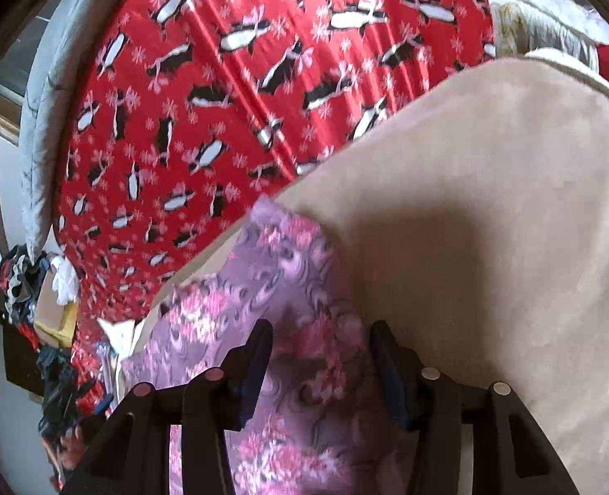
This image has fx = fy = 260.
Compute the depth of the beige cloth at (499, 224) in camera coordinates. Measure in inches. 3.5 inches
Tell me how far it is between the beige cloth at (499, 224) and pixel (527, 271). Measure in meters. 0.026 meters
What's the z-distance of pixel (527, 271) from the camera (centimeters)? 7.4 centimeters
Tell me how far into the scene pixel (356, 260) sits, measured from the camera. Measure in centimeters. 14.1 centimeters
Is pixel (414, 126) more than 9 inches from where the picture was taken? no
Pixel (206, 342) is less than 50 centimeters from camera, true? yes
